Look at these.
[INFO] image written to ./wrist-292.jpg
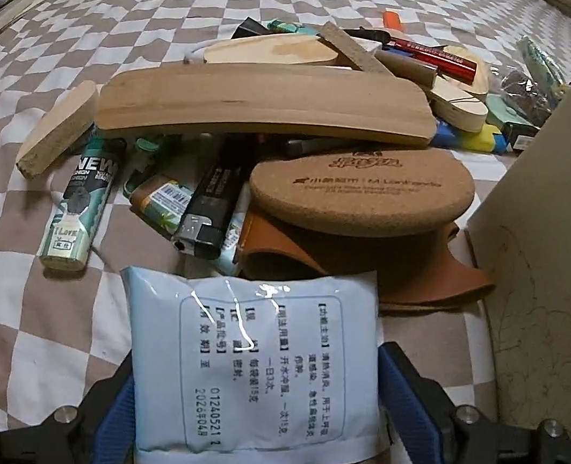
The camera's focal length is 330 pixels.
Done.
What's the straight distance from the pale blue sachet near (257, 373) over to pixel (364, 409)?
Around 3.7 centimeters
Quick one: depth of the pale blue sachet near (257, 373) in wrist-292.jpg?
Around 8.7 centimeters
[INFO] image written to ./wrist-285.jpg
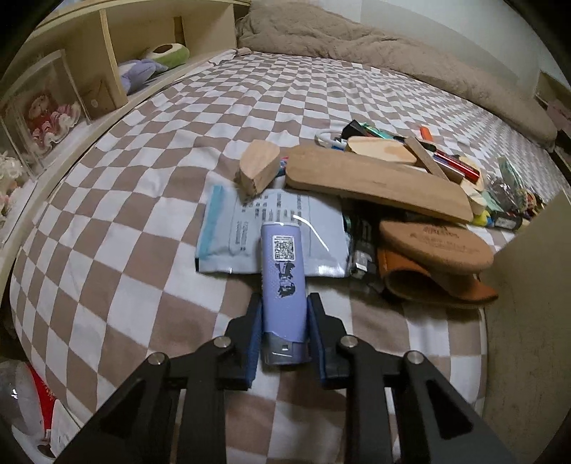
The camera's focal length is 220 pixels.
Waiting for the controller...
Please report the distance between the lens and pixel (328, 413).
Around 8.9 centimeters
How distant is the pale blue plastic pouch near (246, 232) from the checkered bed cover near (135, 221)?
Around 10.2 centimeters
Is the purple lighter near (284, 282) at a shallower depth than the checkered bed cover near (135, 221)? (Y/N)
Y
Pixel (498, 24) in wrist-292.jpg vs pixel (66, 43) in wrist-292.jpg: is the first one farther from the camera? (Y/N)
Y
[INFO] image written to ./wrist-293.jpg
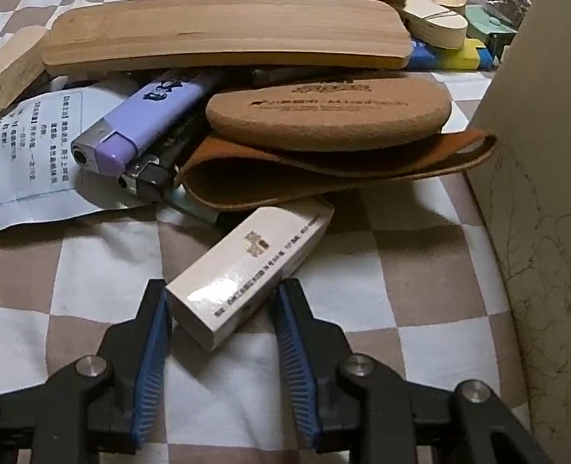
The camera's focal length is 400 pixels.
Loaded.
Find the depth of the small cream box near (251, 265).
Around 11.3 centimeters
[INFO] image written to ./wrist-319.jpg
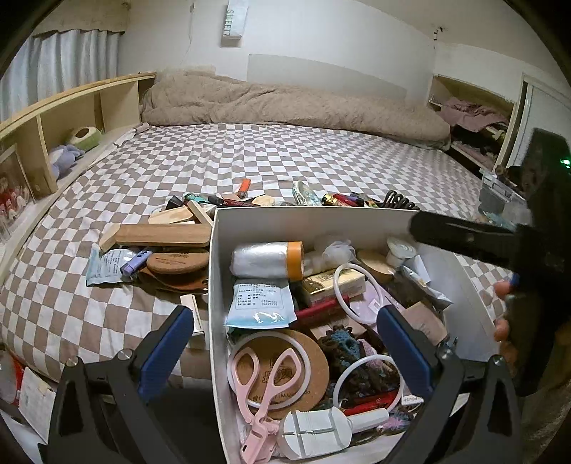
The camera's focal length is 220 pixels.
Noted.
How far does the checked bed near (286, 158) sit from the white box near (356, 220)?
Around 48.2 centimeters
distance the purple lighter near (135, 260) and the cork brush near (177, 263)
Around 7.9 centimeters
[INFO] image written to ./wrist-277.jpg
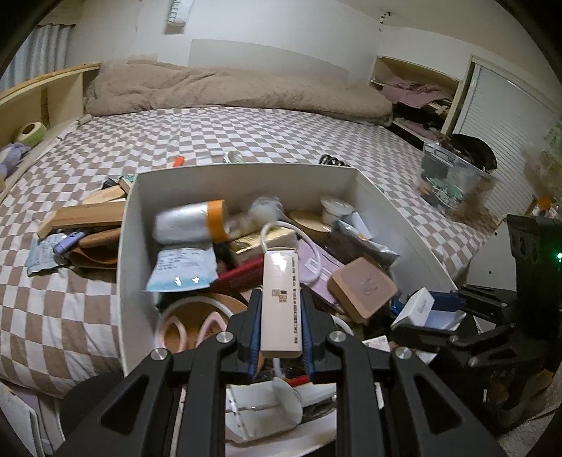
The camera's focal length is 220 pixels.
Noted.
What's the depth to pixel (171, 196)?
Around 21.6 centimeters
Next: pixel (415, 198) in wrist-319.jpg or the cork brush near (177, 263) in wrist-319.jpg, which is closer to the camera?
The cork brush near (177, 263) in wrist-319.jpg
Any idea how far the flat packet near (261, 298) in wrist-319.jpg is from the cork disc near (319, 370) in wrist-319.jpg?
Around 9.6 centimeters
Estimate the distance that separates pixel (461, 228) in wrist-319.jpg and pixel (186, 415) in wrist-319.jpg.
Around 28.4 centimeters
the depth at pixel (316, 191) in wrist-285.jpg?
Around 15.4 centimeters
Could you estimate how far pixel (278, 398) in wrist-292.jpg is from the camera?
Around 8.7 centimeters
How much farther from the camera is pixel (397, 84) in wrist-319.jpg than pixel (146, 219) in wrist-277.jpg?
91.4 centimeters
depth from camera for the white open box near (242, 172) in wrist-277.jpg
Around 24.0 centimeters
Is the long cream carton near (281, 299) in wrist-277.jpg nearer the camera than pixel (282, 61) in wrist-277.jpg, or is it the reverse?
The long cream carton near (281, 299) in wrist-277.jpg
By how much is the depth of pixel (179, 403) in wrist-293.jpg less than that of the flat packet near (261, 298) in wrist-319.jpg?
11.2 centimeters
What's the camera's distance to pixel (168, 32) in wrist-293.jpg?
Around 14.7 centimeters
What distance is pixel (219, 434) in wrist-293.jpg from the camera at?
Around 10.7 centimeters
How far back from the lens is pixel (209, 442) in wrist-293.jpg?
Around 10.6 centimeters
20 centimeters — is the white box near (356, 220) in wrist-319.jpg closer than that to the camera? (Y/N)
N
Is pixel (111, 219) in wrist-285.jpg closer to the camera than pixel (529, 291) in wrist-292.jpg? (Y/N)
N
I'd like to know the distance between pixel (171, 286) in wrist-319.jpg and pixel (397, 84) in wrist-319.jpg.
Around 180.0 centimeters
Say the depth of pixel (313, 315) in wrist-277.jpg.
Around 9.4 centimeters
